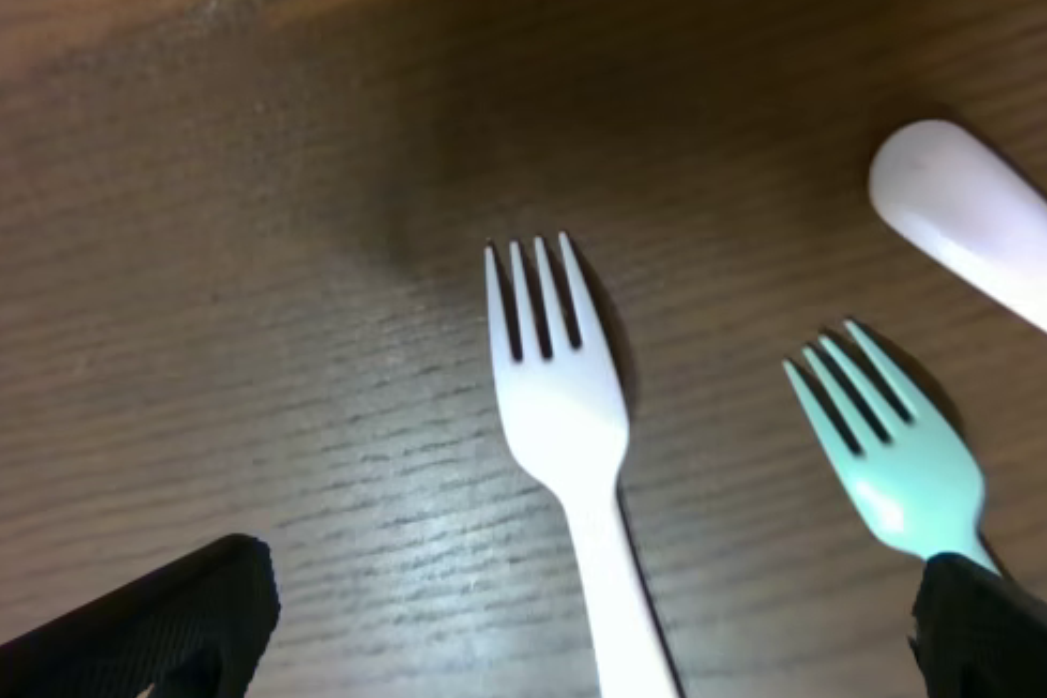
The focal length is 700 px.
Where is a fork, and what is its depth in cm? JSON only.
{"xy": [906, 467], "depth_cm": 14.2}
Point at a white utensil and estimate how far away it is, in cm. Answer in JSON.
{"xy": [953, 200], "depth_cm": 13.9}
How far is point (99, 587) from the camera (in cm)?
16.4
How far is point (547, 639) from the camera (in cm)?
16.7
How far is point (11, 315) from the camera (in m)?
0.148
